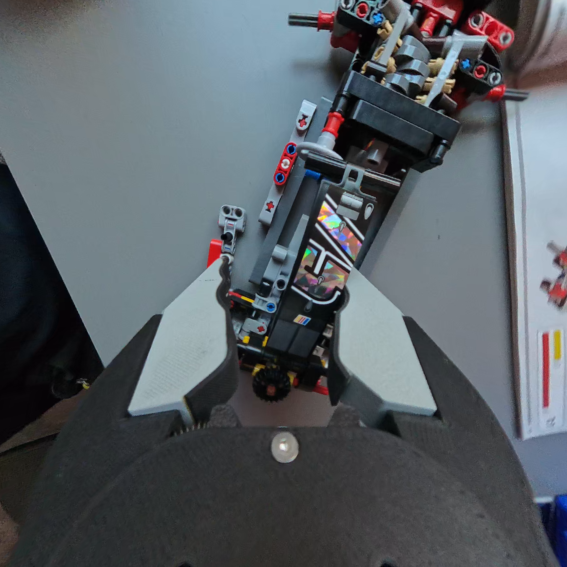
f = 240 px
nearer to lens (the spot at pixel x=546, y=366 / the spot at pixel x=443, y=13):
The spot at pixel x=443, y=13.
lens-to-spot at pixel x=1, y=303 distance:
20.4 centimeters.
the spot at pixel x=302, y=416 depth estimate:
19.8 centimeters.
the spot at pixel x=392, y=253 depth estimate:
16.4 centimeters.
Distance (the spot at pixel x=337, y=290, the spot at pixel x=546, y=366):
19.2 centimeters.
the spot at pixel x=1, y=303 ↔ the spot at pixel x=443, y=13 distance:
35.7 centimeters.
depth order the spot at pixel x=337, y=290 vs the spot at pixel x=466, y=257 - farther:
The spot at pixel x=466, y=257.
